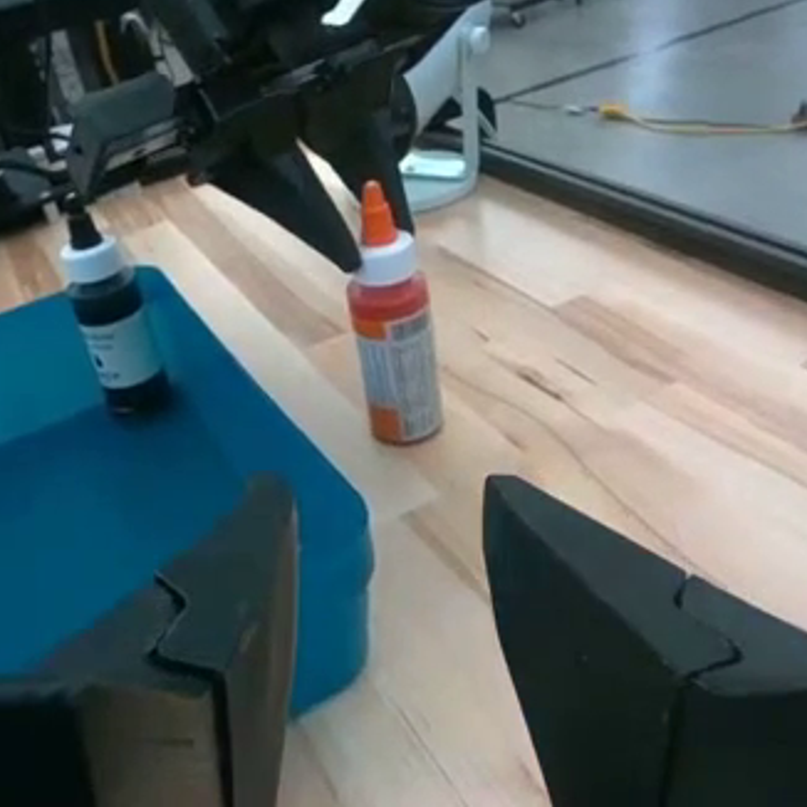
Q1. Q: lateral offset of the dark bottle at (105, 290) from the end effector's fingertips.
A1. left by 11.3 cm

Q2. Still short of the dark bottle at (105, 290) after the jaws advance 14 cm straight ahead?
A2. yes

